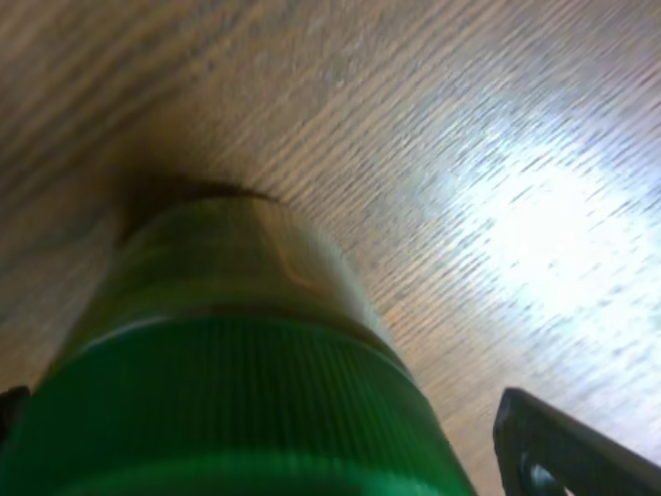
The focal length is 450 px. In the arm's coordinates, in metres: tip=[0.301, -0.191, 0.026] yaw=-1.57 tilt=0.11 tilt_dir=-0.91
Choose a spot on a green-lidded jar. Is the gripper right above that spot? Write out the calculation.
Green-lidded jar: at (227, 387)
Going straight down, the gripper lands at: (257, 322)
Offset right in the image ≈ -0.008 m
Offset up in the image ≈ 0.037 m, after correcting for the viewing angle (in raw pixels, the point is below the landing spot)
Image right, in the arm's axes = (cos(yaw), sin(yaw)) = (cos(-1.57), sin(-1.57)) = (0.001, -1.000)
Image up, in the arm's axes = (-sin(yaw), cos(yaw)) = (1.000, 0.001)
Move = offset right × image right + offset up × image up = -0.008 × (0.001, -1.000) + 0.037 × (1.000, 0.001) = (0.037, 0.008) m
Target = tip + move = (0.301, -0.191) + (0.037, 0.008) = (0.338, -0.183) m
Length of the move = √(0.037² + 0.008²) = 0.038 m
Lined up (within 0.02 m)? 0.038 ≥ 0.02, so no
